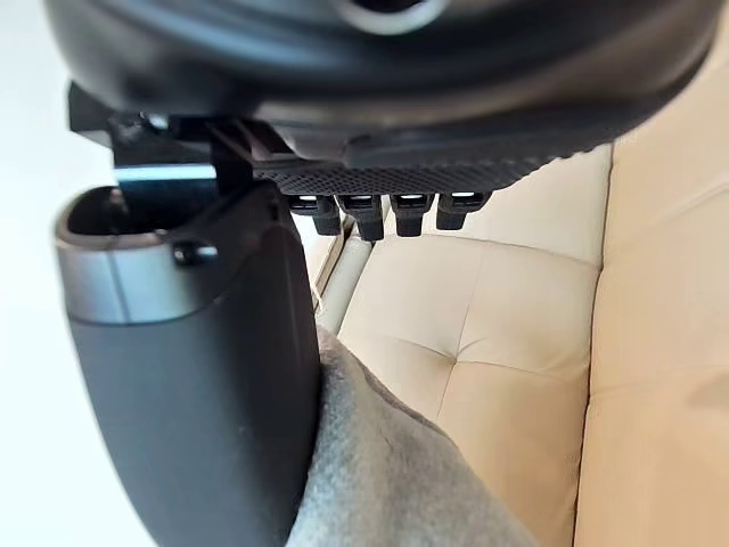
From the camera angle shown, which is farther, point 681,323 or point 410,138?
point 681,323

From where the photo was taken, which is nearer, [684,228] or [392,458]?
[392,458]

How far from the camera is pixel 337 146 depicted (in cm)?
5.6

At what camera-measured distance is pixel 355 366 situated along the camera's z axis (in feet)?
0.281

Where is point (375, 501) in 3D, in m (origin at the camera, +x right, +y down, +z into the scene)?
(0.001, 0.047, 0.072)

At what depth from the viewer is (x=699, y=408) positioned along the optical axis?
306 mm

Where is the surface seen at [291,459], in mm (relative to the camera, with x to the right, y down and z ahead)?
(-15, 34, 64)

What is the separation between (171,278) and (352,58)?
1.37 inches

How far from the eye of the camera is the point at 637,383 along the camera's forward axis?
0.372 metres

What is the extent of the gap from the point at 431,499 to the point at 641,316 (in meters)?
0.444

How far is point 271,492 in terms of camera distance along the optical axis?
0.061 m

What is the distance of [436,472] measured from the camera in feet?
0.273

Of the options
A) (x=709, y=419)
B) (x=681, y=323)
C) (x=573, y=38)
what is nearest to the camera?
(x=573, y=38)

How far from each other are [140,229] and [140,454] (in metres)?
0.034

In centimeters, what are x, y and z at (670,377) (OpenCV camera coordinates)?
(30.7, 10.2, 35.2)

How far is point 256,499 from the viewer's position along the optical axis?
59mm

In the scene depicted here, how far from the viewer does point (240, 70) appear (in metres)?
0.042

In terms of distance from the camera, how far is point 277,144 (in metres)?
0.061

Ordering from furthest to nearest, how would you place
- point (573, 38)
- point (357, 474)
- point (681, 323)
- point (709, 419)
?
point (681, 323), point (709, 419), point (357, 474), point (573, 38)

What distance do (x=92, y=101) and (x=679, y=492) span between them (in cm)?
44.3

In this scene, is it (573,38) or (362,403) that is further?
(362,403)

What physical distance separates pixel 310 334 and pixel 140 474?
0.035 metres
